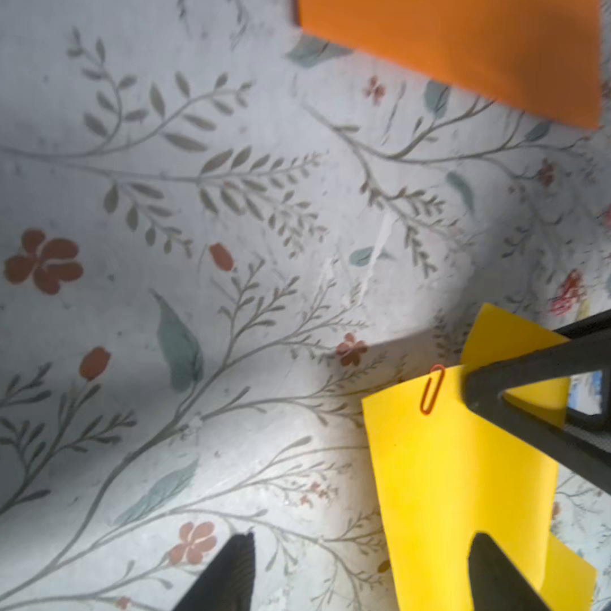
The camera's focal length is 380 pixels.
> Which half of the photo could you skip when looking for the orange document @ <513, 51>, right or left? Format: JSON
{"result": "left"}
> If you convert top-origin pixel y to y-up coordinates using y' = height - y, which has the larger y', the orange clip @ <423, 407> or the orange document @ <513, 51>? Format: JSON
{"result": "the orange document"}
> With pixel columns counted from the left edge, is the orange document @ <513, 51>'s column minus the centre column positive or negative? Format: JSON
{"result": "positive"}
